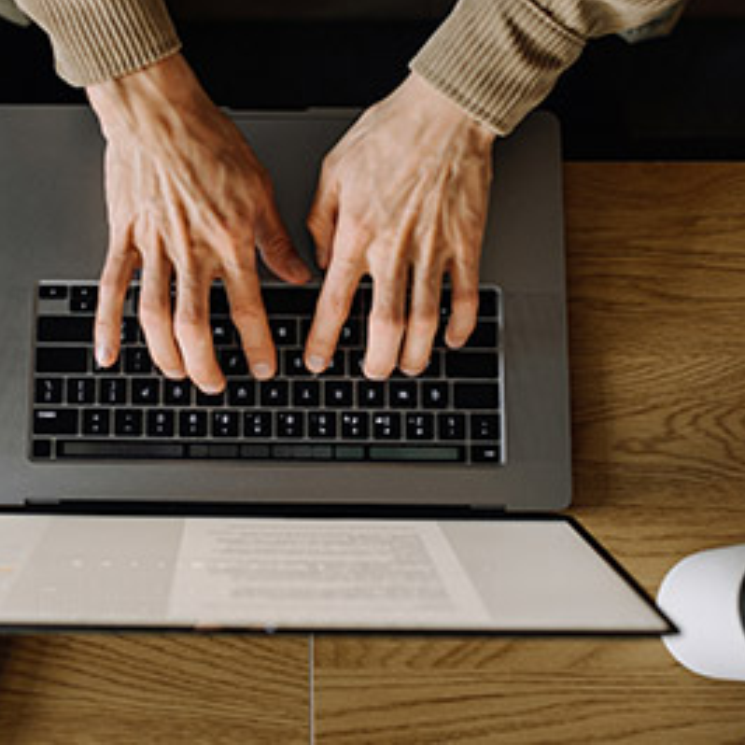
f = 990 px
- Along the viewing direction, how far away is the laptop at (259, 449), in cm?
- 58.7 cm
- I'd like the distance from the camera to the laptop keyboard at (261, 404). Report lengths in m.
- 0.590 m
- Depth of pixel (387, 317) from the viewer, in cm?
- 57.6 cm
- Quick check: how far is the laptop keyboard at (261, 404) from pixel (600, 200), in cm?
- 25.7 cm
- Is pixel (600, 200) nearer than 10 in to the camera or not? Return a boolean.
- False
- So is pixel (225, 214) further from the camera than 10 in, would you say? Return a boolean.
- True
